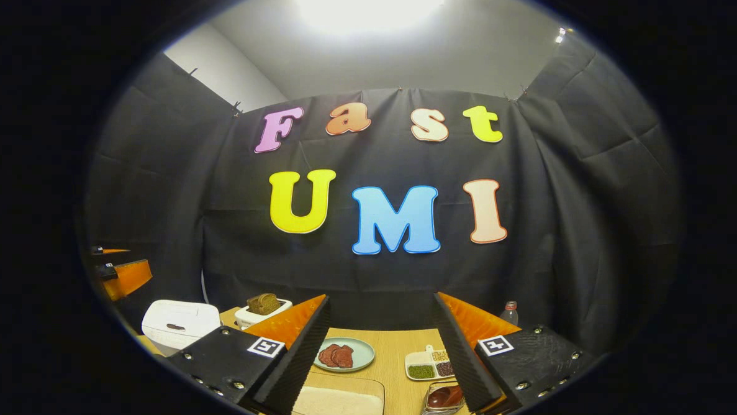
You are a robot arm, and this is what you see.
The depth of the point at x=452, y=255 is 70.1 cm.
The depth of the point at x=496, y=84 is 138.8 cm.
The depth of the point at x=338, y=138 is 89.3 cm.
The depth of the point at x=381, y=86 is 185.1 cm.
